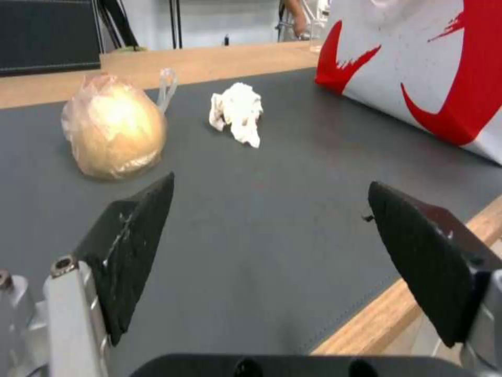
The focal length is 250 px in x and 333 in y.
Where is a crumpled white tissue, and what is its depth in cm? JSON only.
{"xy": [236, 112], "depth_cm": 29.9}
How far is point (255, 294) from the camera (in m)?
0.17
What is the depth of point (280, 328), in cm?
15.1
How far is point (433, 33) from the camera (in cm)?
28.0
